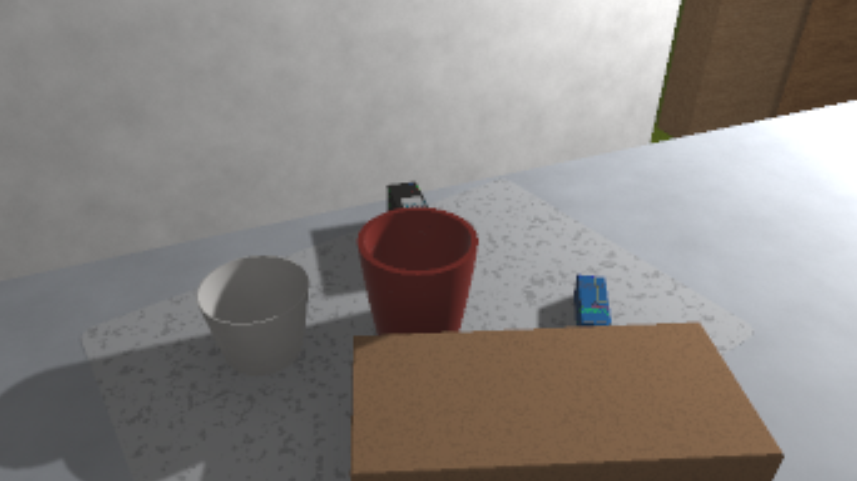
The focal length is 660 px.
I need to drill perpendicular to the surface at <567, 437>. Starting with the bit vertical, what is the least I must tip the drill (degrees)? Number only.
0
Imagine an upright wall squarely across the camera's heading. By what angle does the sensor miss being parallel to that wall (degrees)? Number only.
34
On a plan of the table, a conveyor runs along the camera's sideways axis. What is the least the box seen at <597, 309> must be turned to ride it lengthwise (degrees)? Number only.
82
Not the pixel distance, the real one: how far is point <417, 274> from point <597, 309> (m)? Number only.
0.135
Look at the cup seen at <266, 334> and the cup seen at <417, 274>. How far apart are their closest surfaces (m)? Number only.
0.034
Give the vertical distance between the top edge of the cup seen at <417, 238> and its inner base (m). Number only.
0.066
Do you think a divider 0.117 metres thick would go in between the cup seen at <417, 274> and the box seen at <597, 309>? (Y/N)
N
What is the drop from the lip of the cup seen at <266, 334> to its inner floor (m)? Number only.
0.049
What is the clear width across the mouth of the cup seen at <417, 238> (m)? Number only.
0.067
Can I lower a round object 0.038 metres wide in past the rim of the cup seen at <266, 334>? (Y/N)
Y
